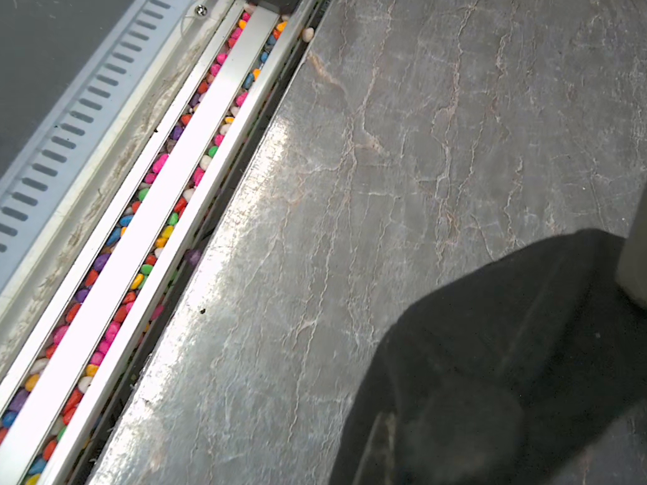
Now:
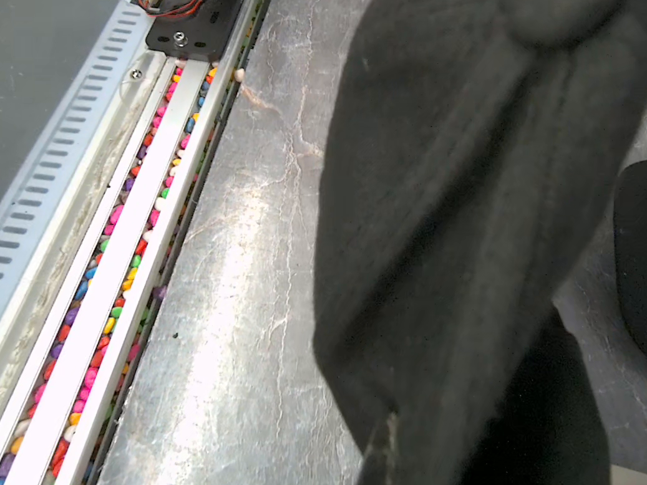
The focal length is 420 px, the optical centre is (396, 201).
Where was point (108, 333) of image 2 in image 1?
[136, 290]
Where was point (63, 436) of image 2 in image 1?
[78, 385]
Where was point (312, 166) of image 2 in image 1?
[369, 162]
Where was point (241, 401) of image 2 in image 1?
[258, 396]
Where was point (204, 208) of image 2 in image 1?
[251, 181]
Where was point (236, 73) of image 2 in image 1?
[304, 32]
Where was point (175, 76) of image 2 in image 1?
[240, 22]
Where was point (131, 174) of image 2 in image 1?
[180, 122]
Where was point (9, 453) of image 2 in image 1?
[23, 389]
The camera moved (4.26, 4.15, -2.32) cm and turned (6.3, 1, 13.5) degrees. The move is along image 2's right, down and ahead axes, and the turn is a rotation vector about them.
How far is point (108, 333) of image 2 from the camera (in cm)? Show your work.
In image 1: (136, 290)
Lens distortion: small, but non-square pixels can throw off triangulation
Depth ≈ 30.1 cm
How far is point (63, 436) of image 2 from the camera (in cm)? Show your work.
In image 1: (78, 385)
Lens distortion: small, but non-square pixels can throw off triangulation
Depth ≈ 27.2 cm
